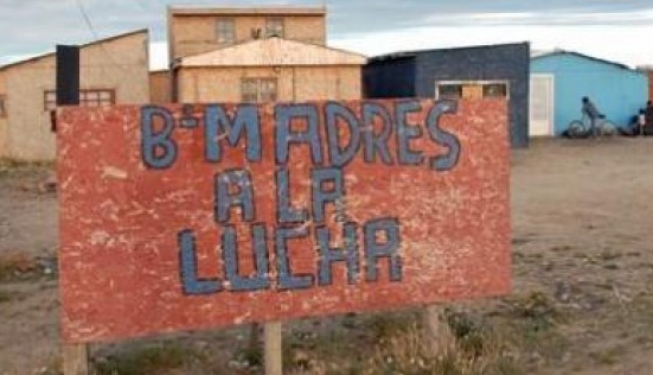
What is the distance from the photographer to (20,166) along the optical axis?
1070 inches

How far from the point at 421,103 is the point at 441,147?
1.08 ft

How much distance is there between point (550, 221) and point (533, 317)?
633 cm

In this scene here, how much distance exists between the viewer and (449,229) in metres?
6.51

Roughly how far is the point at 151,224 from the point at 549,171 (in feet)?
56.9

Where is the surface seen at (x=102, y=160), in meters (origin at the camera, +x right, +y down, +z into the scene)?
(-1.34, -0.16, 5.82)

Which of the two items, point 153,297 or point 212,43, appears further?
point 212,43

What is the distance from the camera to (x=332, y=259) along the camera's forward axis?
629cm

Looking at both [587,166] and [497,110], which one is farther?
[587,166]

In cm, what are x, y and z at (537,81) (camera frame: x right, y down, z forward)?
(699, -352, 3144)

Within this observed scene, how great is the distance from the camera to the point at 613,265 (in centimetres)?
977

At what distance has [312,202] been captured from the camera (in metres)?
6.22

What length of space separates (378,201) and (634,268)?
4.29 meters

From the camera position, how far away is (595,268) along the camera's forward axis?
9.62 m

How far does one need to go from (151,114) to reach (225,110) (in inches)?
18.1

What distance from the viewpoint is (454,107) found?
6509 millimetres

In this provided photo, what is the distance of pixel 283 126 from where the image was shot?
6.16 meters

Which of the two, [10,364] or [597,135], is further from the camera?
[597,135]

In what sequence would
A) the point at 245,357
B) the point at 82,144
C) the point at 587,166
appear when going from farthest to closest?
the point at 587,166 → the point at 245,357 → the point at 82,144

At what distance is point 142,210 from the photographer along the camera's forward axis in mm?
5908

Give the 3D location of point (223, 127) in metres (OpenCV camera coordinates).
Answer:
(-0.64, -0.37, 6.05)

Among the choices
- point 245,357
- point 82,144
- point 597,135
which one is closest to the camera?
point 82,144

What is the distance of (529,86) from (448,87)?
319cm
